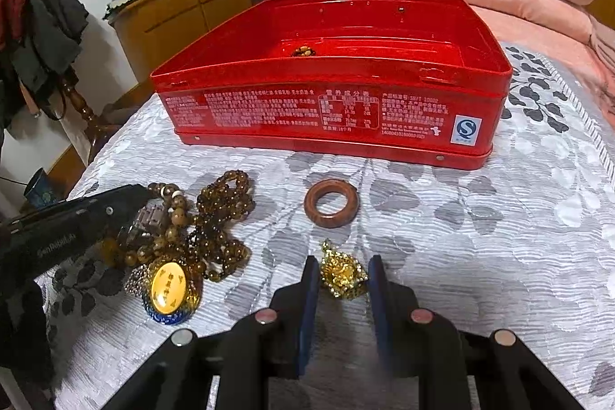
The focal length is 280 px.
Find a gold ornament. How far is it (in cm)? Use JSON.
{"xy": [343, 273], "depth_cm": 12.1}
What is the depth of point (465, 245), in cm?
12.9
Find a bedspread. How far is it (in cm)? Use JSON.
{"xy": [500, 254], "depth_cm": 12.3}
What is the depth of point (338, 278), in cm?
12.0
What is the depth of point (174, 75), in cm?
14.9
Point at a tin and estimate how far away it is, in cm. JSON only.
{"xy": [334, 114], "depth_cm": 15.3}
